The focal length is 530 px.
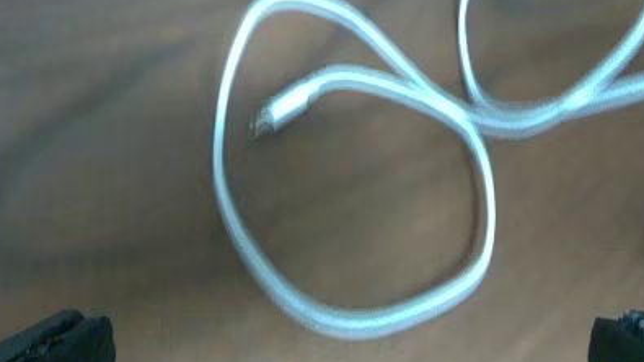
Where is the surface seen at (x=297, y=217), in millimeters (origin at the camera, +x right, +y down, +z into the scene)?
(-8, 13, 193)

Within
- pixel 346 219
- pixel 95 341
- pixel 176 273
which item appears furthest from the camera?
pixel 346 219

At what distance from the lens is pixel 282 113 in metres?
0.205

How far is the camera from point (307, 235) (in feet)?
0.630

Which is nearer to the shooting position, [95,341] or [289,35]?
[95,341]

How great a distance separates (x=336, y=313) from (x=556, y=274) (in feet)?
0.311

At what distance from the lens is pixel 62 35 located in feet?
0.635

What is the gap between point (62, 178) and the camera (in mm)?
178

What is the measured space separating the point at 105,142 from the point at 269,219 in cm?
6.2

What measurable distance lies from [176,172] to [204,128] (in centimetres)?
1.9

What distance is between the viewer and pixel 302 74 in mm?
213

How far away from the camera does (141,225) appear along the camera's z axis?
17.9cm

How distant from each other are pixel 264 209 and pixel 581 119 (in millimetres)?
157

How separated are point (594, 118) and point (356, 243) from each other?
0.455ft

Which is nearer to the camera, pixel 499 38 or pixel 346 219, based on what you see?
pixel 346 219

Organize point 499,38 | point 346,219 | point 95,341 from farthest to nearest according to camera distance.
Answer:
point 499,38 → point 346,219 → point 95,341

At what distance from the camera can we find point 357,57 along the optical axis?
0.222m

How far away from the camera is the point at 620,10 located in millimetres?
276

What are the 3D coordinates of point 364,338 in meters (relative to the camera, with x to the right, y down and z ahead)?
(0.015, 0.054, 0.185)

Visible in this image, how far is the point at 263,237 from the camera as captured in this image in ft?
0.616

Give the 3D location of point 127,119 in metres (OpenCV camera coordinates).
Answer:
(-0.068, -0.022, 0.189)

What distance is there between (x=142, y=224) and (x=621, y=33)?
0.840 ft

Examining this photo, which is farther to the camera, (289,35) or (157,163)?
(289,35)
